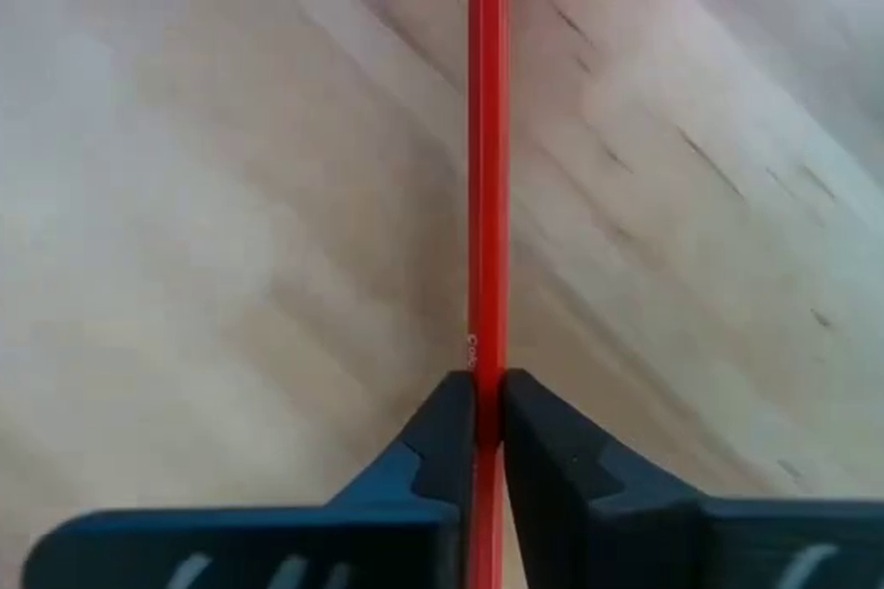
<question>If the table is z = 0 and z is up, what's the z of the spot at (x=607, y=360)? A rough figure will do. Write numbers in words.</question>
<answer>zero centimetres</answer>
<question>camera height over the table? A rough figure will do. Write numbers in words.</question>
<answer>twelve centimetres</answer>
